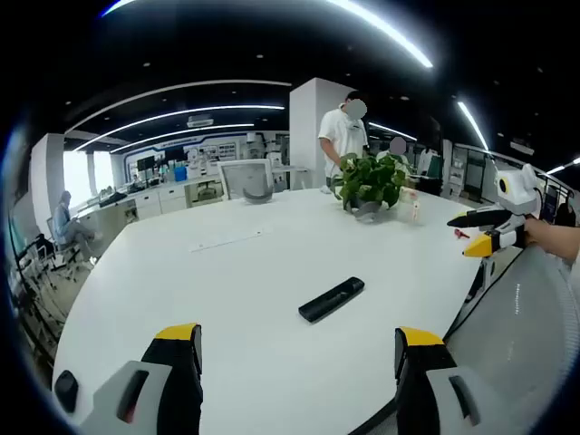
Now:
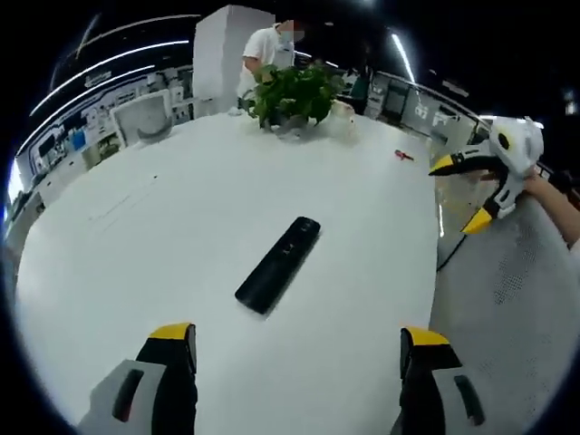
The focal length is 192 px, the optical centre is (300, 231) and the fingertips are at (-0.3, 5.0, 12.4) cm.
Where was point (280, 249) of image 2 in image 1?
[332, 293]
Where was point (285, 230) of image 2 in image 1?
[340, 283]
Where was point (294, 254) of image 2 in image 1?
[340, 298]
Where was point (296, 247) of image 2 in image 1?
[343, 294]
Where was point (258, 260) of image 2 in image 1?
[317, 297]
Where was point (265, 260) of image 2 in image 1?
[320, 296]
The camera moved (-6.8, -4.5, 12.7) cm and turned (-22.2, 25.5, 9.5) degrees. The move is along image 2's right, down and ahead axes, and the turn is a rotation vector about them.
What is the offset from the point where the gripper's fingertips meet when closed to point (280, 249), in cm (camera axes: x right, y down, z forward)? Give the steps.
In image 1: (332, 293)
Lens distortion: too large to triangulate
Estimated depth ~ 22.9 cm
Right of the camera = (x - centre x) * depth / focal length = (280 - 300) * 22.9 / 192 = -2.4 cm
Down from the camera = (y - centre y) * depth / focal length = (249 - 231) * 22.9 / 192 = 2.1 cm
From the fingertips = (right, down, depth) - fingertips = (-2.4, 2.1, 22.9) - (-0.3, 5.0, 12.4) = (-2.1, -2.9, 10.5) cm
Would closing now pinch that exact spot? no
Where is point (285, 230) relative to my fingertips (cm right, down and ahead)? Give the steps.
In image 1: (340, 283)
Lens distortion: too large to triangulate
Estimated depth ~ 27.5 cm
Right of the camera = (x - centre x) * depth / focal length = (285 - 300) * 27.5 / 192 = -2.1 cm
Down from the camera = (y - centre y) * depth / focal length = (230 - 231) * 27.5 / 192 = -0.1 cm
From the fingertips = (right, down, depth) - fingertips = (-2.1, -0.1, 27.5) - (-0.3, 5.0, 12.4) = (-1.8, -5.1, 15.1) cm
Would closing now pinch that exact spot? no
